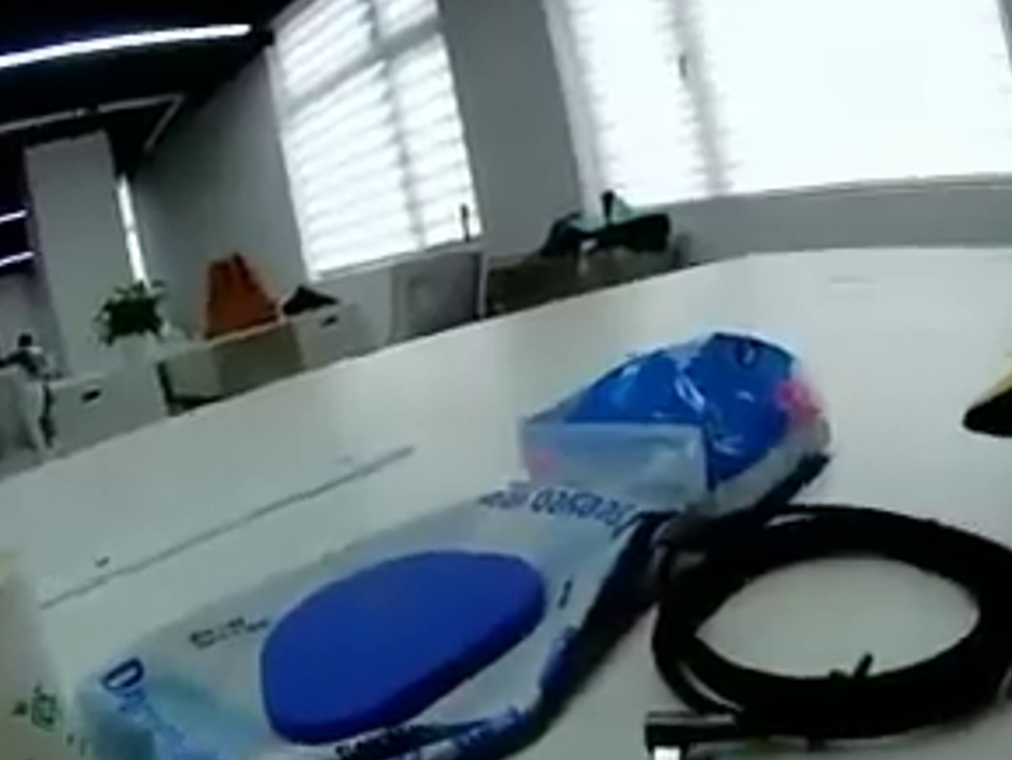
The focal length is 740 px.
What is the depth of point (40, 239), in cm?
429.0
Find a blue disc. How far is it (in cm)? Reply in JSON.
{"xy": [411, 625], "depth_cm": 25.1}
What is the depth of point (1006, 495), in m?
0.28
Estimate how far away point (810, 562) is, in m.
0.27
